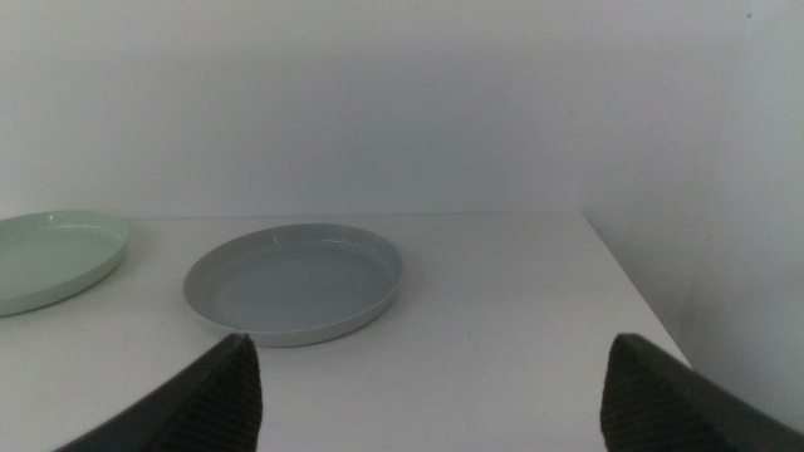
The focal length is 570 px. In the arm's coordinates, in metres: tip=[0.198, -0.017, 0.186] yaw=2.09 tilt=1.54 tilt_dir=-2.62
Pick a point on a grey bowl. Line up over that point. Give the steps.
Grey bowl: pixel (295, 283)
Spot straight below the gripper: below the picture
Gap right in the picture ≈ -0.108 m
Gap up in the picture ≈ 0.358 m
Picture right, in the arm's axes = (cos(yaw), sin(yaw)) = (cos(2.09), sin(2.09)) = (-0.496, 0.868)
Picture up, in the arm's axes = (-sin(yaw), cos(yaw)) = (-0.868, -0.496)
Move = gap right × picture right + gap up × picture up = -0.108 × (-0.496, 0.868) + 0.358 × (-0.868, -0.496) = (-0.257, -0.271) m
Goal = tip + move = (0.198, -0.017) + (-0.257, -0.271) = (-0.059, -0.288) m
Distance to move = √((-0.257)² + (-0.271)²) = 0.373 m
Lined up to begin with (within 0.02 m)? 0.373 ≥ 0.02, so no
